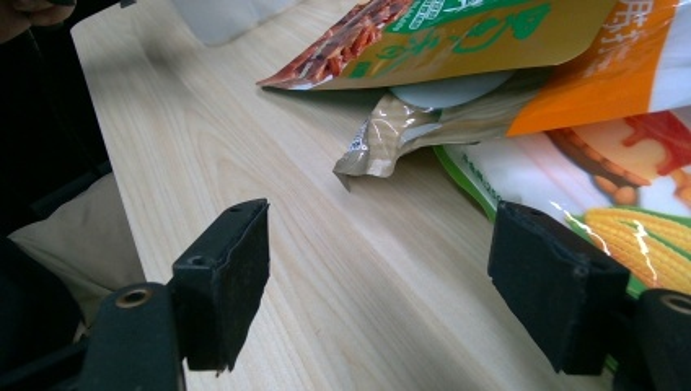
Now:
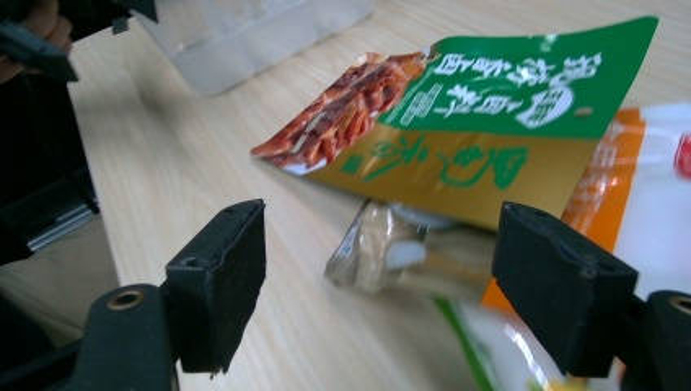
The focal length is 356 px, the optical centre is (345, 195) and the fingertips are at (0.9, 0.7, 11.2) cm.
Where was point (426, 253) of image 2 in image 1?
[442, 125]
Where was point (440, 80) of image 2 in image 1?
out of view
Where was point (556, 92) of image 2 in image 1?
out of view
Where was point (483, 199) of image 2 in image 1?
[502, 51]
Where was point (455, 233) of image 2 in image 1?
[473, 106]
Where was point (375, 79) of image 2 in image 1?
[382, 2]
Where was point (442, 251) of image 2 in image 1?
[459, 119]
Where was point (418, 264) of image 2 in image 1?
[433, 131]
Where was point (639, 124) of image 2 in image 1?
out of view
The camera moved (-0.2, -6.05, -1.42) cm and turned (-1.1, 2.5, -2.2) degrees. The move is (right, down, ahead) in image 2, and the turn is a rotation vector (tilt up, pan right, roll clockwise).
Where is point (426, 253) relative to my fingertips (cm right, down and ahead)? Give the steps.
Match in image 1: (442, 125)
Lens distortion: small
With the camera's turn undone = (442, 125) rotated by (1.1, -2.5, 2.2) degrees = (429, 122)
Disparity in y = 122 − 253 = -131 px
Pixels from centre = 122 − 195 = -73 px
Depth = (focal length × move down − pixels from centre × move ahead) ÷ disparity = (356 × (-6.05) − (-73) × (-1.42)) ÷ (-131) = (-2153.8 − 103.66) ÷ (-131) = -2257.46 ÷ (-131) = 17.2 cm
Right of the camera = (x − centre x) × depth ÷ focal length = (426 − 345) × 17.2 ÷ 356 = 3.9 cm
Down from the camera = (y − centre y) × depth ÷ focal length = (253 − 195) × 17.2 ÷ 356 = 2.8 cm
Offset = (right, down, depth) − fingertips = (3.9, 2.8, 17.2) − (0.9, 0.7, 11.2) = (3.0, 2.1, 6.0) cm
Would the fingertips close on that exact spot? no
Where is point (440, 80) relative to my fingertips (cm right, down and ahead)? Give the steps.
Match in image 1: out of view, so can't triangulate
Estimated depth ≈ 24.3 cm
Right of the camera = (x − centre x) × depth ÷ focal length = (440 − 345) × 24.3 ÷ 356 = 6.5 cm
Down from the camera = (y − centre y) × depth ÷ focal length = (80 − 195) × 24.3 ÷ 356 = -7.8 cm
Offset = (right, down, depth) − fingertips = (6.5, -7.8, 24.3) − (0.9, 0.7, 11.2) = (5.6, -8.5, 13.1) cm
Would the fingertips close on that exact spot? no
